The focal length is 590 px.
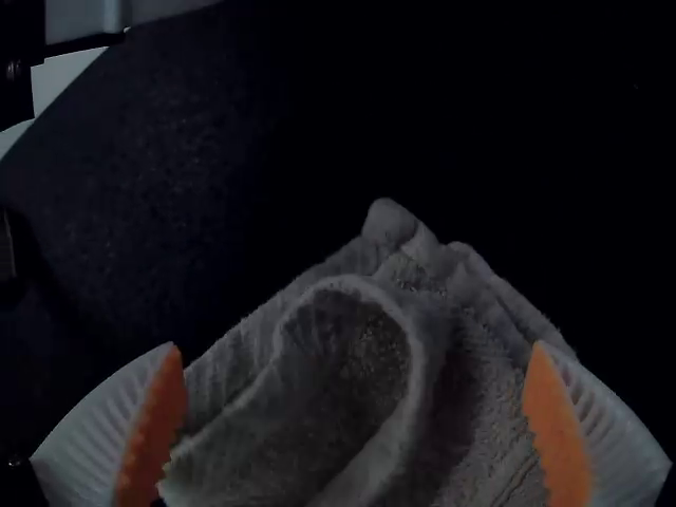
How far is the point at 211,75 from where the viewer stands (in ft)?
1.004

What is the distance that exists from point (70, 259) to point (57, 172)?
81 mm

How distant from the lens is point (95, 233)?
0.954 ft

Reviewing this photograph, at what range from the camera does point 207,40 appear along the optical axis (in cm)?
32.6

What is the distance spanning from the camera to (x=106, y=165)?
0.312 metres

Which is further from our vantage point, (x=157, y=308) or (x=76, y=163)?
(x=76, y=163)

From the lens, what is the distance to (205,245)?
0.253 m

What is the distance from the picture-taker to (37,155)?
36.1 cm

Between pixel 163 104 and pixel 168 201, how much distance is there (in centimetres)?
7.5

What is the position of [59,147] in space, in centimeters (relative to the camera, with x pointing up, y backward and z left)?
(8.0, -34.8, 19.6)

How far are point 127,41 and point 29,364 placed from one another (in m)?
0.244

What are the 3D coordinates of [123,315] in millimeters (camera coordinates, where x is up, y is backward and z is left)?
(-24, -258, 105)

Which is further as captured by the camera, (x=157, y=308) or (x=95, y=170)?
(x=95, y=170)

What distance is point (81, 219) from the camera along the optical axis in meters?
0.302

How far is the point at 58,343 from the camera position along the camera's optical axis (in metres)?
0.270

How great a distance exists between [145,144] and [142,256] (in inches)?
2.92

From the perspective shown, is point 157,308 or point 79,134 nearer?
point 157,308

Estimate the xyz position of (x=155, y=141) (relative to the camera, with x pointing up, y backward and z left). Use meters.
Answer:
(0.068, -0.301, 0.105)

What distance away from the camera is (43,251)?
30.8 centimetres

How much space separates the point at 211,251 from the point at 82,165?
5.50 inches
